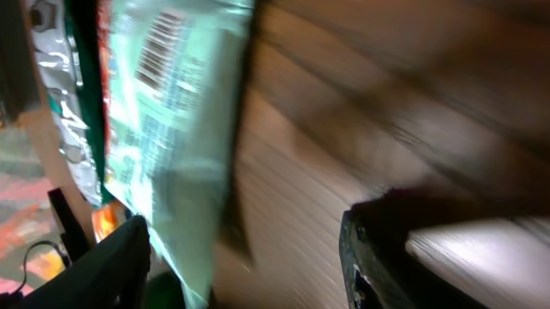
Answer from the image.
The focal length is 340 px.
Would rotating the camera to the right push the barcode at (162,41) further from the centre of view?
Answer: yes
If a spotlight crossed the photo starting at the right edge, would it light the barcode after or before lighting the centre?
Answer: after
